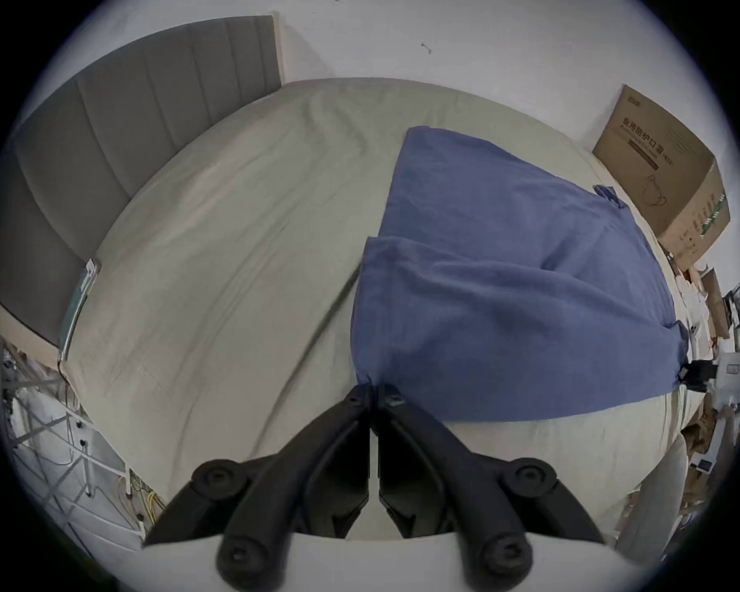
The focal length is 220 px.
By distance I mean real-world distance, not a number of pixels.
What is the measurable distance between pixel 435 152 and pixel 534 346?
263mm

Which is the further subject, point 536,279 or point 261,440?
point 536,279

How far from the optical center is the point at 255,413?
0.12 metres

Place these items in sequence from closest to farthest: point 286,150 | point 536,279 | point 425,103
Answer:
point 536,279 → point 286,150 → point 425,103

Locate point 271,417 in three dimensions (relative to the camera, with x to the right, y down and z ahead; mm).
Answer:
(-61, 74, 115)

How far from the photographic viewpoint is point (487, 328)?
0.15 m

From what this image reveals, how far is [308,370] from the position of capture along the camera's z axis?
130 millimetres

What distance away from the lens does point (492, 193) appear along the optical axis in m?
0.22

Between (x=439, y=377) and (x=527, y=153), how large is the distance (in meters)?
0.46

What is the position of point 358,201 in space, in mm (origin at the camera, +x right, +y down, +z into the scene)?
(-11, -90, 200)

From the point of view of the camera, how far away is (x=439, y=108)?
1.259ft

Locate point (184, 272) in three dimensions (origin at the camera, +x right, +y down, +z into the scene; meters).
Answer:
(-0.173, -0.022, 0.161)

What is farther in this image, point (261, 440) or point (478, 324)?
point (478, 324)

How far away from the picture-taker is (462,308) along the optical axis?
0.500 ft

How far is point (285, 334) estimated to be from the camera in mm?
140

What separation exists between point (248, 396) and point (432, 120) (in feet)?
1.61

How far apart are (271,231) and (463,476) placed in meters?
0.21

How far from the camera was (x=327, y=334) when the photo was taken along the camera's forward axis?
0.14 metres

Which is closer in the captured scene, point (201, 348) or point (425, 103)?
point (201, 348)

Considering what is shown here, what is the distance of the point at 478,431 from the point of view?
0.391ft

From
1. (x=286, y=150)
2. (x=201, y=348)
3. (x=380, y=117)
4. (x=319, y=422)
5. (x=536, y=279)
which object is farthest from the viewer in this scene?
(x=380, y=117)

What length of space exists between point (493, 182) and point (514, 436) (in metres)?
0.27

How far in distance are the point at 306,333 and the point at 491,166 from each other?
12.45 inches
